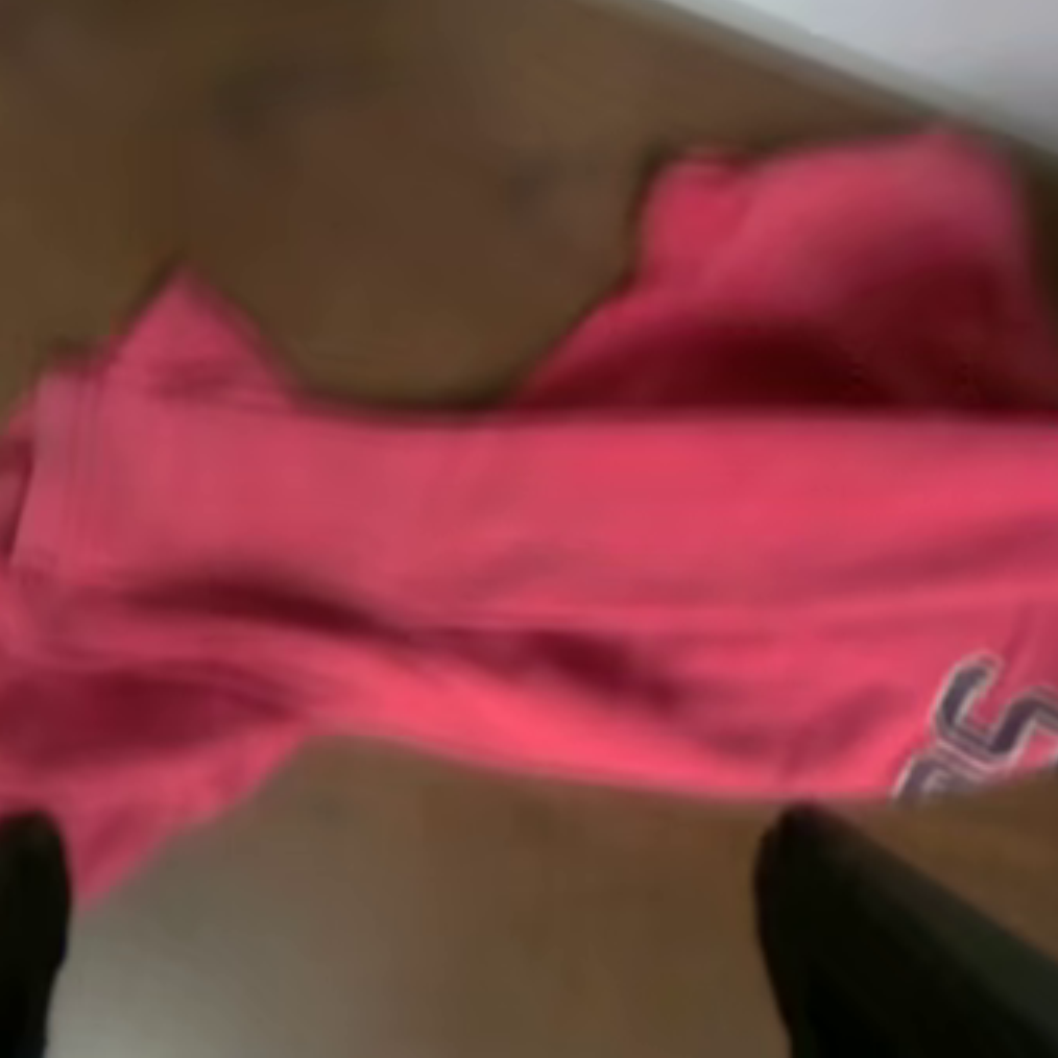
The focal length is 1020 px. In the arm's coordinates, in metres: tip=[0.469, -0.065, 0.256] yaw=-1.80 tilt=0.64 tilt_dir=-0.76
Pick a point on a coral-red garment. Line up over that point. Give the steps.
Coral-red garment: at (780, 571)
Where the gripper would land: (134, 655)
Gap right in the picture ≈ 0.240 m
Gap up in the picture ≈ 0.032 m
Picture right, in the arm's axes = (cos(yaw), sin(yaw)) = (cos(-1.80), sin(-1.80)) = (-0.227, -0.974)
Picture up, in the arm's axes = (-sin(yaw), cos(yaw)) = (0.974, -0.227)
Move = gap right × picture right + gap up × picture up = 0.240 × (-0.227, -0.974) + 0.032 × (0.974, -0.227) = (-0.023, -0.241) m
New position = tip + move = (0.469, -0.065) + (-0.023, -0.241) = (0.446, -0.306) m
Length of the move = √((-0.023)² + (-0.241)²) = 0.242 m
Lined up to begin with (within 0.02 m)? 0.242 ≥ 0.02, so no
